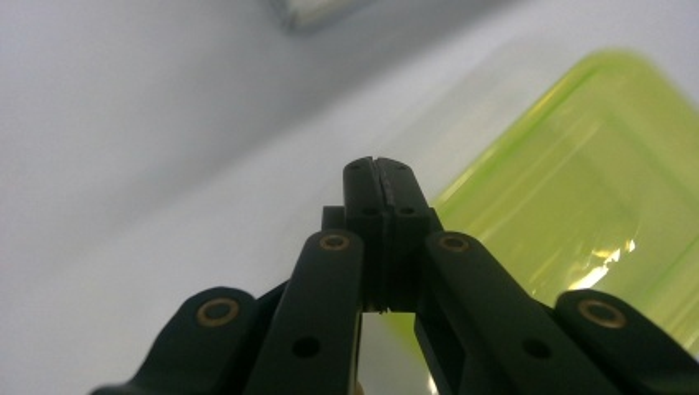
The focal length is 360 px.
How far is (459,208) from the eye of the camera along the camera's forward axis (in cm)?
18.2

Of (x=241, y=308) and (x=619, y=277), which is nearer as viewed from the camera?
(x=241, y=308)

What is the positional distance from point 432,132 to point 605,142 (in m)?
0.097

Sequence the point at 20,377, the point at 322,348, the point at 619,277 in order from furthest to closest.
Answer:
the point at 619,277, the point at 20,377, the point at 322,348

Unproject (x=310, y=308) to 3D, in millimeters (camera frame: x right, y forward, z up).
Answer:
(-7, 60, -19)

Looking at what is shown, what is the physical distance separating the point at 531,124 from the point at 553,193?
38 mm

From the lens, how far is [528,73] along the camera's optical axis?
0.633 feet

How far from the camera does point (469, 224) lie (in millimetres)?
181

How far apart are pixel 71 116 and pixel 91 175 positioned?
0.101 ft

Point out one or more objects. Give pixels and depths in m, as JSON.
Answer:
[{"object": "green lid", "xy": [589, 193], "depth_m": 0.189}]

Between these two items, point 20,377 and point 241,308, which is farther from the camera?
point 20,377

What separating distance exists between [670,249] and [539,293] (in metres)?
0.078

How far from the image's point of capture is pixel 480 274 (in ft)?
0.228

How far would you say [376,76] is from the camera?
18.5 cm

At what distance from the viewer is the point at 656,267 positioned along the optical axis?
18.7 cm

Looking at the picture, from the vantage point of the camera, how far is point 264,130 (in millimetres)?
178

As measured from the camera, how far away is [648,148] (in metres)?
0.194

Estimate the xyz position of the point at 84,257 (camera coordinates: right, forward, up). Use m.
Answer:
(-0.123, 0.165, -0.028)
